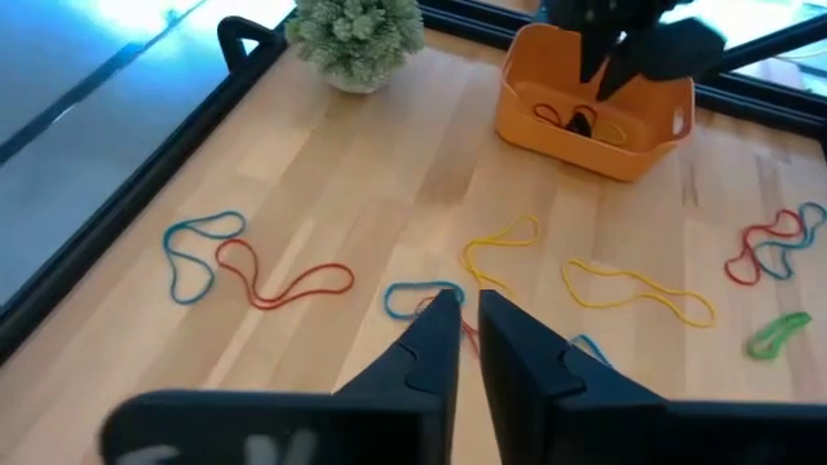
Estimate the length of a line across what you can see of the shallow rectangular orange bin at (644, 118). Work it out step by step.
True span ≈ 21.6 cm
Opposite edges: (503, 74), (685, 136)
Span in the image = √((685 − 503)² + (136 − 74)²) = 192 px
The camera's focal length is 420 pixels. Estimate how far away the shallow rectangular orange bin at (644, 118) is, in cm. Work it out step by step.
Depth = focal length × true span ÷ span in the image = 420 × 21.6 ÷ 192 = 47.2 cm
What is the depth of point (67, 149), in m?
1.497
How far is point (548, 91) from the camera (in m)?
0.542
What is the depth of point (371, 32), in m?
0.413
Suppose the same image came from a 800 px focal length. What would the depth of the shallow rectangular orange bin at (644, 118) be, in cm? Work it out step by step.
Depth = focal length × true span ÷ span in the image = 800 × 21.6 ÷ 192 = 90.0 cm
